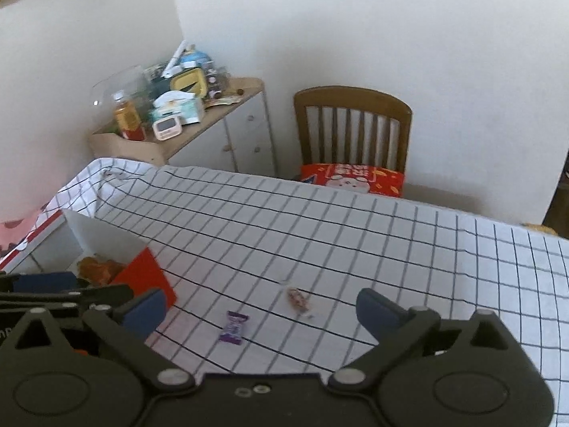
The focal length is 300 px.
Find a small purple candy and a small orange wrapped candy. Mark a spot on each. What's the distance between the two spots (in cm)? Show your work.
Small purple candy: at (233, 328), depth ~ 35.2 cm
Small orange wrapped candy: at (298, 299), depth ~ 37.4 cm
Offset in the image plane ~ 8.7 cm
Depth offset = 37.4 - 35.2 = 2.2 cm
Total distance = sqrt(offset in the image plane**2 + depth offset**2) = sqrt(8.7**2 + 2.2**2) = 9.0 cm
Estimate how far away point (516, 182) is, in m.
0.846
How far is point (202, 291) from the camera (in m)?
0.417
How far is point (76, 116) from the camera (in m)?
0.777
